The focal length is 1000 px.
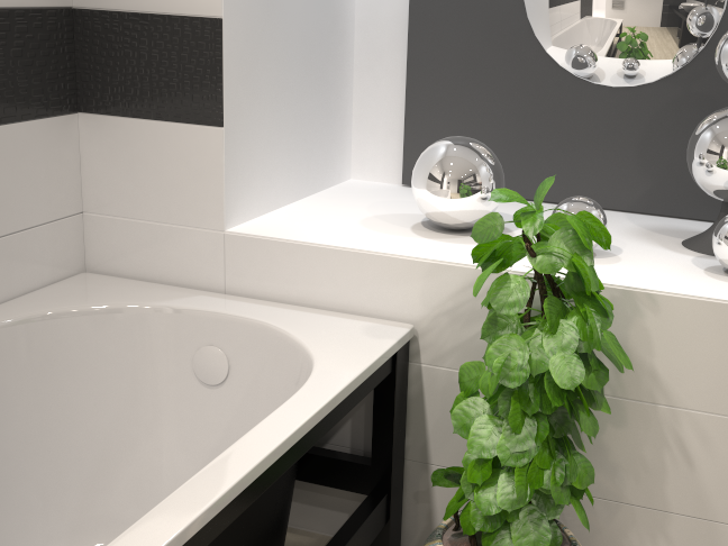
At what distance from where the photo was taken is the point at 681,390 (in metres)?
2.33

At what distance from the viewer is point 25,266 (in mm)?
2691

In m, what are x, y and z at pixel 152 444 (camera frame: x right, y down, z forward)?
(-0.56, 0.46, 2.71)

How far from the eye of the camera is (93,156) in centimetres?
281

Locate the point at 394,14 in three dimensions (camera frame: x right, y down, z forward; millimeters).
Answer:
(102, -847, 3251)

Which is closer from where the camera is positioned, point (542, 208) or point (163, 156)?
point (542, 208)

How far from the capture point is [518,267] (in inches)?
96.3

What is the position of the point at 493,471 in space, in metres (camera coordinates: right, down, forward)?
(0.29, 0.44, 2.17)

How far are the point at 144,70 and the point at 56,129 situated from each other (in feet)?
0.94

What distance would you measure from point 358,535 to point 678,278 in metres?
1.00

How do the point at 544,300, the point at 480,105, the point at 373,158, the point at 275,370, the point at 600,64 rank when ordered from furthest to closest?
the point at 373,158 > the point at 480,105 > the point at 600,64 > the point at 275,370 > the point at 544,300

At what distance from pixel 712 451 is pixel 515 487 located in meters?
0.55

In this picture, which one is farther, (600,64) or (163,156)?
(600,64)

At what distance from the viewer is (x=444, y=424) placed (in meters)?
2.60

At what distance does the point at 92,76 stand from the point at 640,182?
1.64m

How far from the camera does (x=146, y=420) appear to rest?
2.70 m

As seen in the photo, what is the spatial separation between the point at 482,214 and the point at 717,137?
0.65 meters

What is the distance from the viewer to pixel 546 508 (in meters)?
2.20

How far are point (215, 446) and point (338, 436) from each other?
330 mm

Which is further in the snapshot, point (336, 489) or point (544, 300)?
point (336, 489)

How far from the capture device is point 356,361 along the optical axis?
90.2 inches

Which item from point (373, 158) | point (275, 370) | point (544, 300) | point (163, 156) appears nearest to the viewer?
point (544, 300)

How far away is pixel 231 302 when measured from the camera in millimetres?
2673
